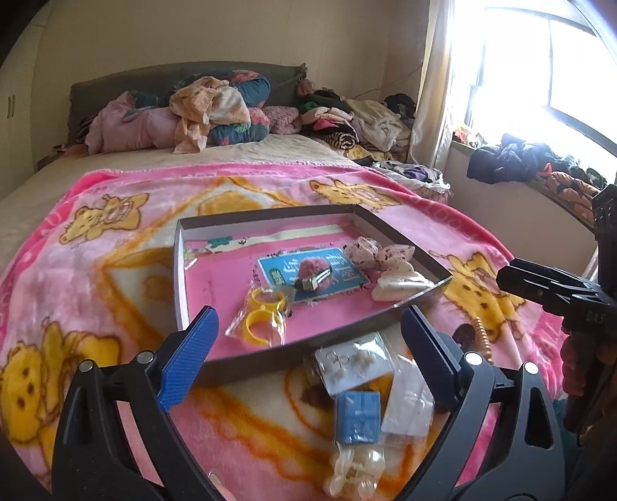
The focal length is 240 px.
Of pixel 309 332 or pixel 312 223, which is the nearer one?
pixel 309 332

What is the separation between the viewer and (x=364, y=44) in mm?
1779

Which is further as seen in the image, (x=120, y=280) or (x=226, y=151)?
(x=226, y=151)

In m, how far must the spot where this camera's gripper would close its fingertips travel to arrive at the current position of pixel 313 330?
0.100

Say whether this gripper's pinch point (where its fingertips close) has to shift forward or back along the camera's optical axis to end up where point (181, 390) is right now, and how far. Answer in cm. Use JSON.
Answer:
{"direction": "back", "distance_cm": 6.5}

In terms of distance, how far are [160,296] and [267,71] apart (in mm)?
2075

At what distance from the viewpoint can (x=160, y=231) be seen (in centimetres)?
32.5

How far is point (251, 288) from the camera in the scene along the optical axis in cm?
24.9

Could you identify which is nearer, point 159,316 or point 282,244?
point 159,316

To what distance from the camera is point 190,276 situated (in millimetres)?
256

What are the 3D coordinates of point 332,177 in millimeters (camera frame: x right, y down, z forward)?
(72, -194, 658)

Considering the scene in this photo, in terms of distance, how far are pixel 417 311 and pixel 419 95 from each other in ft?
7.004

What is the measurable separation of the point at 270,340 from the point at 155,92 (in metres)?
1.984

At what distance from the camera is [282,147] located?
1.070 m

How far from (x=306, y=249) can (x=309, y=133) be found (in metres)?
1.532

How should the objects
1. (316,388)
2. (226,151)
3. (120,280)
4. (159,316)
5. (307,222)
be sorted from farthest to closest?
1. (226,151)
2. (307,222)
3. (120,280)
4. (159,316)
5. (316,388)

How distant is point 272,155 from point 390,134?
1.091 meters

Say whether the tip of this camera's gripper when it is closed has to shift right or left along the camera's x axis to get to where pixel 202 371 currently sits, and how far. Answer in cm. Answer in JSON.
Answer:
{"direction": "left", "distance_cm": 7.2}

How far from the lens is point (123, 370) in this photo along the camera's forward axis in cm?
5.5

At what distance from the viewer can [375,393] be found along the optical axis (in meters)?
0.147

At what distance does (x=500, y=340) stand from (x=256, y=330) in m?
0.299

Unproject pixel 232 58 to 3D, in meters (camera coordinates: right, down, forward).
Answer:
(-0.659, -1.644, 1.536)

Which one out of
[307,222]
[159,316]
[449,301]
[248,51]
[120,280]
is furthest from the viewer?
[248,51]

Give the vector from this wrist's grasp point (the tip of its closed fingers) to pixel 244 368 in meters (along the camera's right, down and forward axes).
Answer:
(-0.046, 0.055, 0.022)

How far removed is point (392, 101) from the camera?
1.787 metres

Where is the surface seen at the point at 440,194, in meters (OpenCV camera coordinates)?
(0.811, -0.313, 1.265)

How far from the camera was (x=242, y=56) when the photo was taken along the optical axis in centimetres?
155.2
